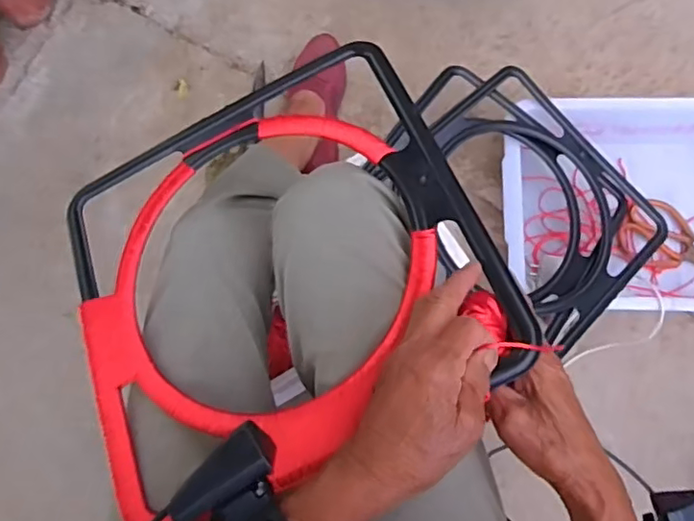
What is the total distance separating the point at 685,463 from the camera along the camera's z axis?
82.8cm

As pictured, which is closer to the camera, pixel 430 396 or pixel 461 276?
pixel 430 396

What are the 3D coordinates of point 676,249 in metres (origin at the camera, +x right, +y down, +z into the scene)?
(0.493, -0.015, 0.886)

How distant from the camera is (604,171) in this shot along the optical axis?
2.789 feet

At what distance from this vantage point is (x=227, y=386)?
481 millimetres

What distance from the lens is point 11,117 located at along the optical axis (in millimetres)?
998

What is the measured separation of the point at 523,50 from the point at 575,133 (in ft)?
0.636

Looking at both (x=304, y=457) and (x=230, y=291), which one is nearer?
(x=304, y=457)

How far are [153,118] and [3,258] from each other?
332 mm

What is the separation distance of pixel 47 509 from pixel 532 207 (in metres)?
0.859

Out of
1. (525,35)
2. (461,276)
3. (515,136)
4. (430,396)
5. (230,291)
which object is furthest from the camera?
(525,35)

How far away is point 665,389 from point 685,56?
0.534 metres

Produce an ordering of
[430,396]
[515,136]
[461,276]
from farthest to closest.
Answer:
[515,136], [461,276], [430,396]

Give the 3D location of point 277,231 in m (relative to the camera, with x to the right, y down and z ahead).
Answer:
(-0.055, -0.023, 0.477)

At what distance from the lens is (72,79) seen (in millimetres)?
991

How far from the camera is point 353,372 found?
16.58 inches

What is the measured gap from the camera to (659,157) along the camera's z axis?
2.996 feet

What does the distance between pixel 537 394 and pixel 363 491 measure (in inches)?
5.29

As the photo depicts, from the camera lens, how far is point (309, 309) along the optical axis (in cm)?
44.6

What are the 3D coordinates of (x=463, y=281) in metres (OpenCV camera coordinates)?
(0.079, 0.015, 0.400)

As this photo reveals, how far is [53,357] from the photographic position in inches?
37.65

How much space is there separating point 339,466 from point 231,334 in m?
0.175

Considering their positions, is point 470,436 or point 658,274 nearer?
point 470,436
